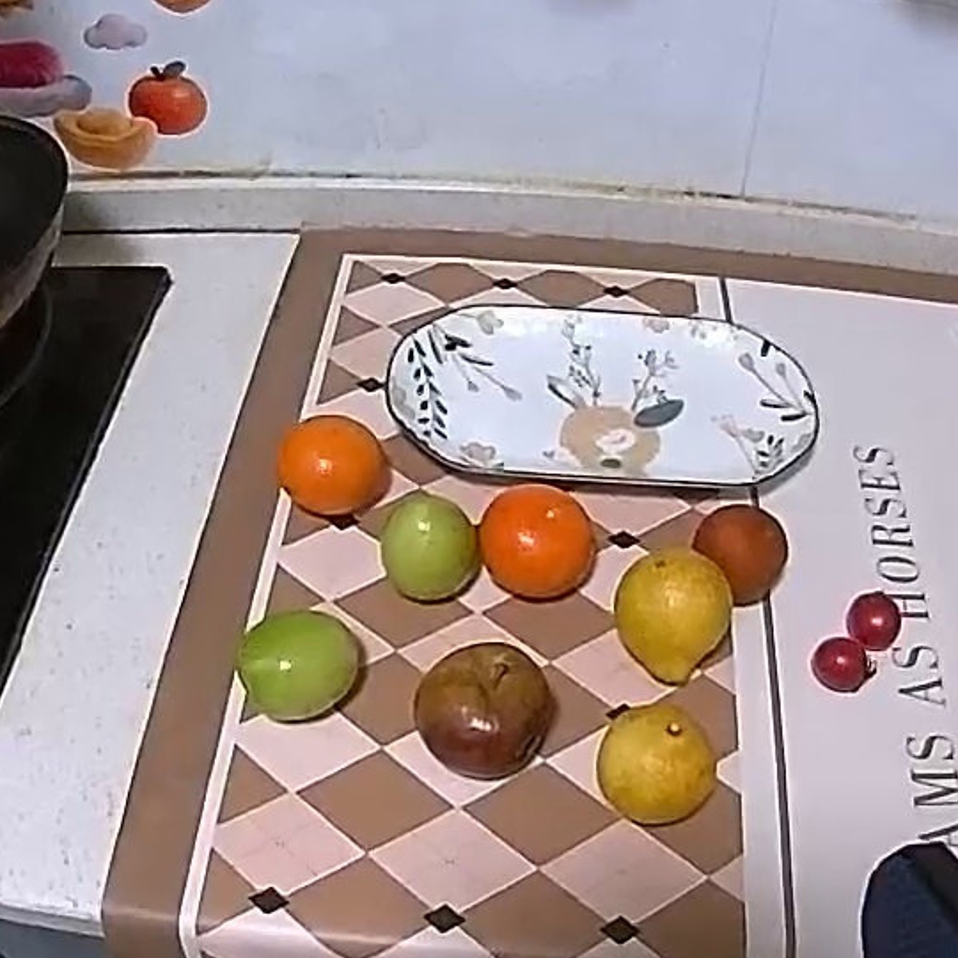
- Which is wider when you consider the real objects, the oval plate @ [602, 401] or one of the fruits?
- the oval plate
- The oval plate @ [602, 401] stays where it is. Does the fruits need to move up or down in the image to get there?
- up
